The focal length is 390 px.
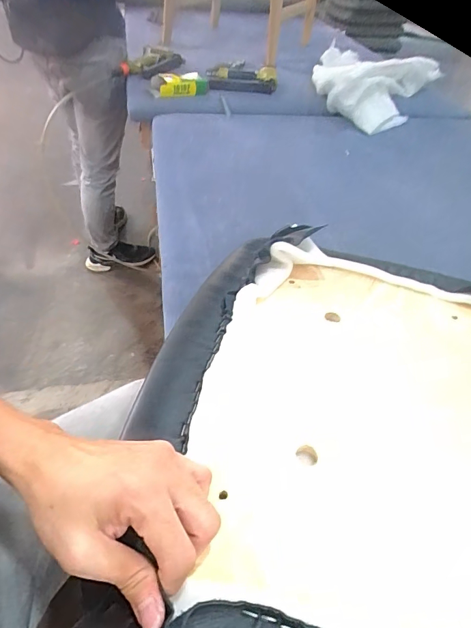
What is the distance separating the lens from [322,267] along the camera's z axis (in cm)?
50.3

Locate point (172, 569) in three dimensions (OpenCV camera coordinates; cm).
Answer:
(-3.7, 14.9, 22.5)

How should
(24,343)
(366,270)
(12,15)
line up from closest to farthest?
(366,270) < (12,15) < (24,343)

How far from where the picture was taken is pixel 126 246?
1.78 meters

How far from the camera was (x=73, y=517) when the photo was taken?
0.23 metres

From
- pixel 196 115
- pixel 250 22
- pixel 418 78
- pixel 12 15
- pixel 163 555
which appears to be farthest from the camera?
pixel 250 22

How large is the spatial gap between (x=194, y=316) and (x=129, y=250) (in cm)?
146.0

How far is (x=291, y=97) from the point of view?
101.3 cm

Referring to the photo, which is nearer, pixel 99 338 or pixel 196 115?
pixel 196 115

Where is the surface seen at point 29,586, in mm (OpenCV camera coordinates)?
(-179, 237, 338)

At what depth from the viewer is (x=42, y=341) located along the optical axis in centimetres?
140.9

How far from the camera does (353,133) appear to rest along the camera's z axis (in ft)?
3.12

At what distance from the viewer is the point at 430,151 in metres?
0.89

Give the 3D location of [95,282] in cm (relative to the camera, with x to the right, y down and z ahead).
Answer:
(-58.5, -13.0, 162.4)

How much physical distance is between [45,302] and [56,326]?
141 millimetres

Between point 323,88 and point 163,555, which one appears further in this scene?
point 323,88

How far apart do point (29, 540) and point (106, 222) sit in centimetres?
138.2

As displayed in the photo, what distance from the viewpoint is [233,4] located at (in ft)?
4.92

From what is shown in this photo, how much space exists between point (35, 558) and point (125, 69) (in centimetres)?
117.2

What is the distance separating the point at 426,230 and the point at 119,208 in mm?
1626

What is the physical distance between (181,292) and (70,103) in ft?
3.04

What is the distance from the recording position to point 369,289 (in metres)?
0.48
